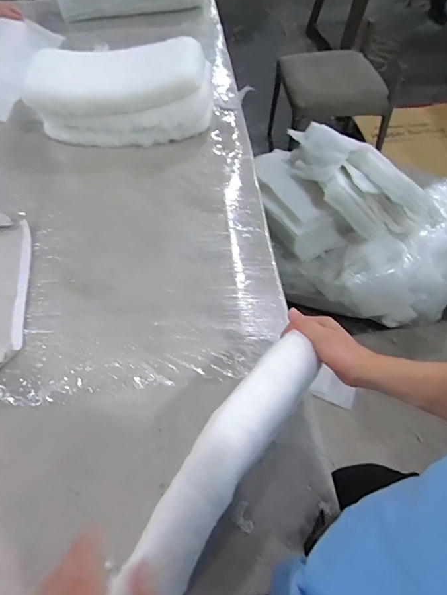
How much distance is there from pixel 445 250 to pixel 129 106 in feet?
3.710

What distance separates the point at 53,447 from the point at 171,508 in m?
0.345

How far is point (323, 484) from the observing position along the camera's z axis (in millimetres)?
633

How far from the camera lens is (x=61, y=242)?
87.8 cm

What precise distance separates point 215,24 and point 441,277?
1.292 meters

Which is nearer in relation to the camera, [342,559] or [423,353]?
[342,559]

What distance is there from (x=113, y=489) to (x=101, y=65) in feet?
3.053

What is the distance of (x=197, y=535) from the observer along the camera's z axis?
419 mm

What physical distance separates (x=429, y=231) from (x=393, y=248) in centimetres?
15.0

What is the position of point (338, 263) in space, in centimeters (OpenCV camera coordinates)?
(44.2, -13.1, 149.7)

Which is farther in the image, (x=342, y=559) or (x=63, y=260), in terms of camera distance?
(x=63, y=260)

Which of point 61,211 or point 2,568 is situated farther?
point 61,211

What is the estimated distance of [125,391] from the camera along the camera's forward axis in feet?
2.358

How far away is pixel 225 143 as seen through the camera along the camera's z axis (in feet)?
3.585

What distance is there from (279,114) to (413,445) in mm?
1714

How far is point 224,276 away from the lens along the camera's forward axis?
0.847 m

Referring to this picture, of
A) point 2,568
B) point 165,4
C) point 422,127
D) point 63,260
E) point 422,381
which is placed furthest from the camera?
point 422,127

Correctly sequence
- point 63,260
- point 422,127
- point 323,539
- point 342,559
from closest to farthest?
point 342,559 < point 323,539 < point 63,260 < point 422,127

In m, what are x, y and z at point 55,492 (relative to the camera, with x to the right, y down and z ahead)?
(-0.269, 0.312, 0.629)

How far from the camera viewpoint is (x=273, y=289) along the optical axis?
0.848m

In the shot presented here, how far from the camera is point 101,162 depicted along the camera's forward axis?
1044 millimetres

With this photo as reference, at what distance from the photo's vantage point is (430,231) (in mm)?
1360

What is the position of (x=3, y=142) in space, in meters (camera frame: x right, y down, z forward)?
(-0.626, -0.442, 1.107)
